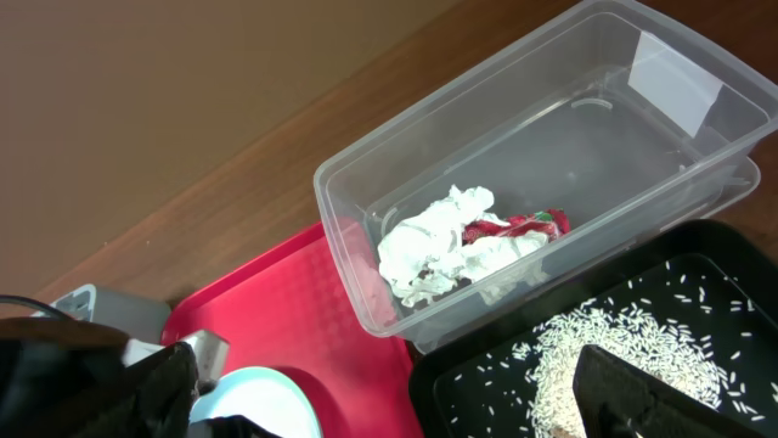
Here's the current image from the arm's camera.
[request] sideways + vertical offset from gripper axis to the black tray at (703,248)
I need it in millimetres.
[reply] You'd move 249 millimeters right and 78 millimeters down.
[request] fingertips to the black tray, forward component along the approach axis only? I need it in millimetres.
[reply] Roughly 200 millimeters.
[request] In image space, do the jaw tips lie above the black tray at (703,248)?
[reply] No.
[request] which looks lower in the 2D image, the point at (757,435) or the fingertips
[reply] The point at (757,435) is lower in the 2D image.
